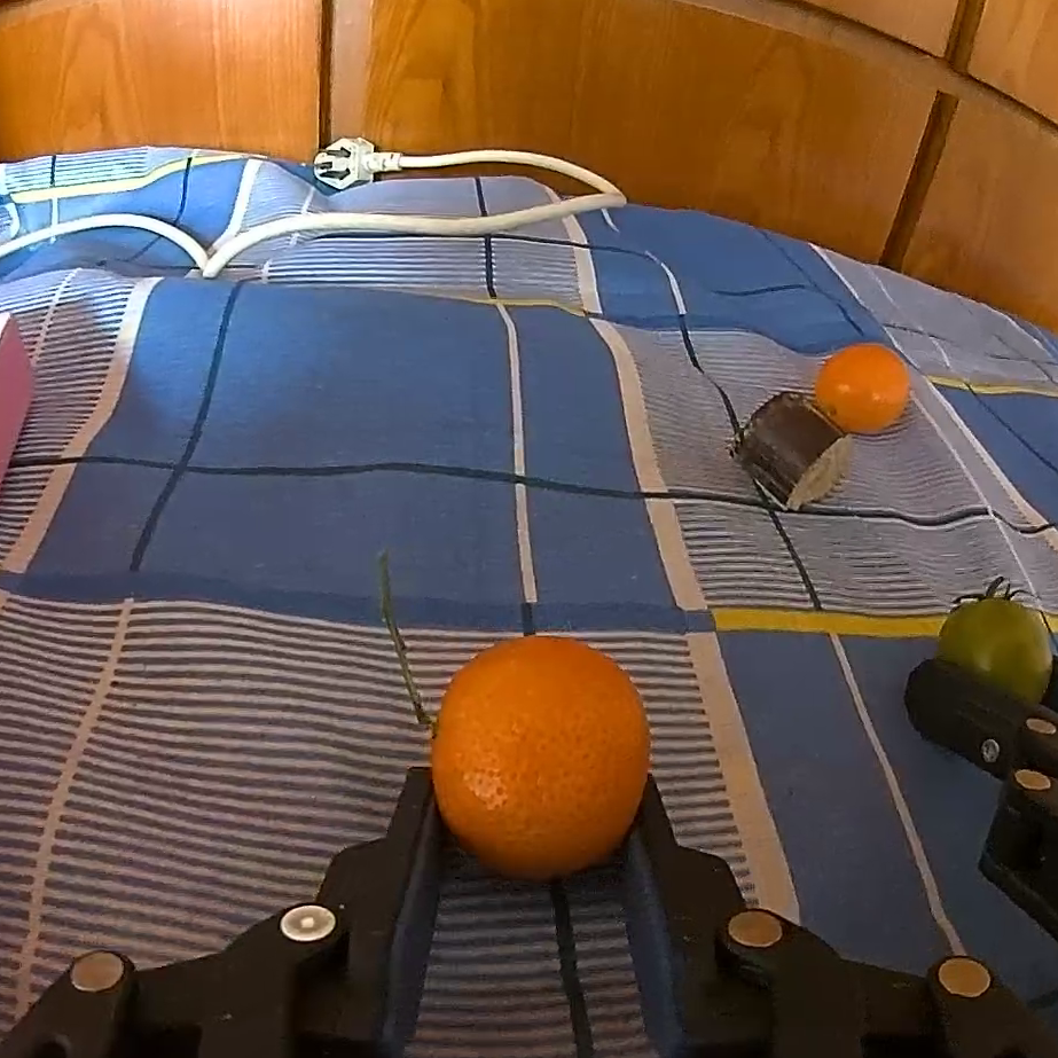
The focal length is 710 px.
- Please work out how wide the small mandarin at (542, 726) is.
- That'd be about 0.03 meters.
